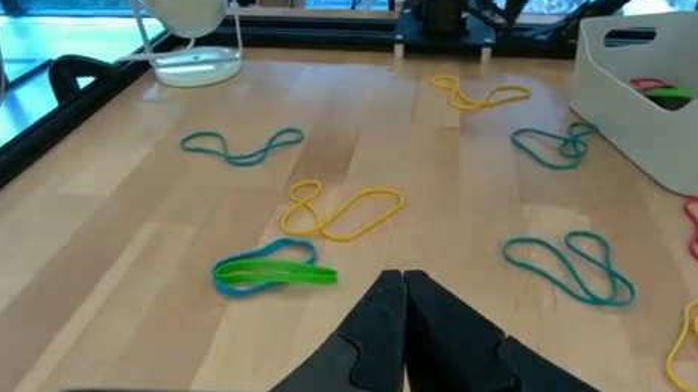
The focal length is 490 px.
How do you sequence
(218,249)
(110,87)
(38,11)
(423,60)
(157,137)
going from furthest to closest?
(38,11)
(423,60)
(110,87)
(157,137)
(218,249)

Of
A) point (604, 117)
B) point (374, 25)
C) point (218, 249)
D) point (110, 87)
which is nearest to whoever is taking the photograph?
point (218, 249)

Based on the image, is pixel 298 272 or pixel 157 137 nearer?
pixel 298 272

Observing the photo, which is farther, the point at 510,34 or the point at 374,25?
the point at 374,25

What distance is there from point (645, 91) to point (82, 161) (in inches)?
20.41

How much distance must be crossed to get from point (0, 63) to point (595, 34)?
3.21m

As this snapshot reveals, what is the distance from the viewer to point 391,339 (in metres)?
0.07

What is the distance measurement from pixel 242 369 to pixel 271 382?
18mm

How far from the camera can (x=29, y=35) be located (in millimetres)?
3372

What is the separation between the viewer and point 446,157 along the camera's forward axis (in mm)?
437

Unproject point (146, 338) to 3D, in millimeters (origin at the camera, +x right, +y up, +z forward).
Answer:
(-118, -83, 283)

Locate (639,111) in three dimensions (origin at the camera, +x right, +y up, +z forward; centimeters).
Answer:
(23.2, 6.7, 39.7)

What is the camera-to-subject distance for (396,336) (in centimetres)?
7.3

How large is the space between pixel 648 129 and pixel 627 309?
0.17 metres

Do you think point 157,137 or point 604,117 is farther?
point 157,137

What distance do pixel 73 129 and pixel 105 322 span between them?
0.929ft

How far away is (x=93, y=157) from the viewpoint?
452mm

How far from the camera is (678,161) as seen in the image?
372 mm

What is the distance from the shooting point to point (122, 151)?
458 millimetres

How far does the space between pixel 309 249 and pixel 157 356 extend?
0.388 feet

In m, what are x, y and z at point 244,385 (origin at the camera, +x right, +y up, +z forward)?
(-0.056, -0.101, 0.257)

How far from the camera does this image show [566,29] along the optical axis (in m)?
0.60

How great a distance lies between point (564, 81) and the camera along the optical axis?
557mm
